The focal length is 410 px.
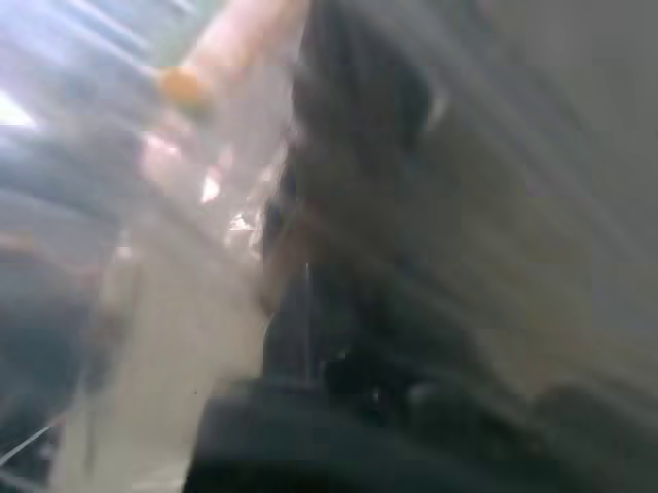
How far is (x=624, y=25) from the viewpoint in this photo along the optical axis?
0.353 ft

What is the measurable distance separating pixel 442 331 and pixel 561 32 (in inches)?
2.70

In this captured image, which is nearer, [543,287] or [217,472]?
[217,472]

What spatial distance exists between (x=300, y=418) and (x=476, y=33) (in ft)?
0.289

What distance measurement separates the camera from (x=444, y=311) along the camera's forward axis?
89mm

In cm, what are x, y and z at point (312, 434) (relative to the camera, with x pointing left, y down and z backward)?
(0.2, 3.4, -7.1)

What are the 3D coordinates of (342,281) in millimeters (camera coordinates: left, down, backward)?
(-5, 8, -93)

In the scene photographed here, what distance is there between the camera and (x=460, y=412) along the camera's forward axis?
80mm

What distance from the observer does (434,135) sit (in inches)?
3.72

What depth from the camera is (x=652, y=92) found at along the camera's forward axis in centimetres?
12.0

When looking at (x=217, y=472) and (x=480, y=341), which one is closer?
(x=217, y=472)

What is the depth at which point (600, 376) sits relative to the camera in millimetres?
79

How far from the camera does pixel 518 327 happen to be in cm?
8.6

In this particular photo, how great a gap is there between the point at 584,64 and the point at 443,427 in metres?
0.087

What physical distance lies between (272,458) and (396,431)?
2.4cm

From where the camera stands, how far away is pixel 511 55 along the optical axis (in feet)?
0.280

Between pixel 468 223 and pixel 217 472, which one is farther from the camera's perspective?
pixel 468 223

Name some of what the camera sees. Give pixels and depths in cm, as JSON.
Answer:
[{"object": "dark brown mass", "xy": [360, 113], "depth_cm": 9.9}]
